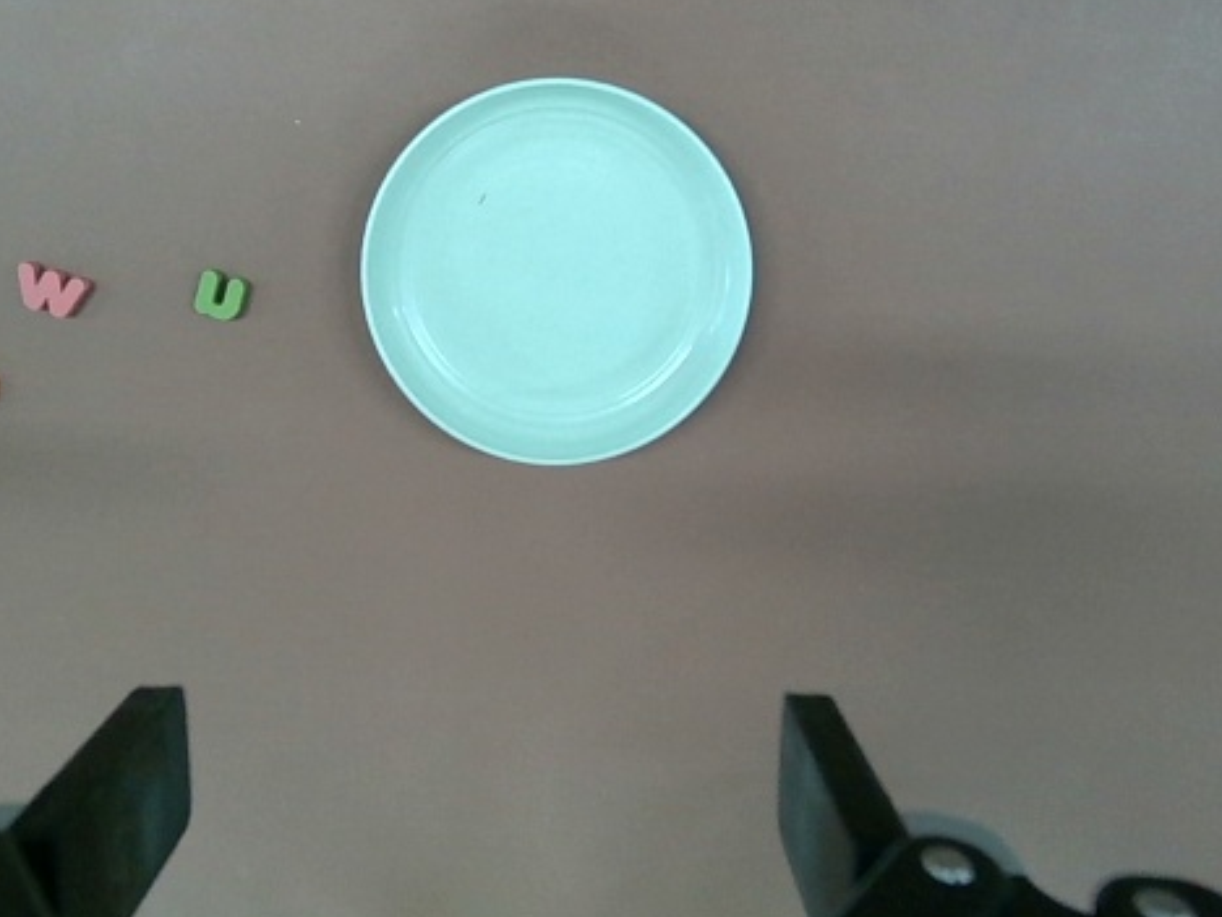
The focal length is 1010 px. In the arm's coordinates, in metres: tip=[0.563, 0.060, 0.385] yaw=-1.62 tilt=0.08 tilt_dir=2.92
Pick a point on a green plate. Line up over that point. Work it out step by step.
Green plate: pixel (554, 267)
Going straight down, the gripper lands at: (542, 319)
Gap right in the picture ≈ 0.007 m
Gap up in the picture ≈ 0.028 m
Picture right, in the arm's axes = (cos(yaw), sin(yaw)) = (cos(-1.62), sin(-1.62)) = (-0.049, -0.999)
Picture up, in the arm's axes = (-sin(yaw), cos(yaw)) = (0.999, -0.049)
Move = gap right × picture right + gap up × picture up = 0.007 × (-0.049, -0.999) + 0.028 × (0.999, -0.049) = (0.028, -0.008) m
Target = tip + move = (0.563, 0.060) + (0.028, -0.008) = (0.591, 0.052) m
Length of the move = √(0.028² + (-0.008)²) = 0.029 m
Already lined up (within 0.02 m)? 0.029 ≥ 0.02, so no
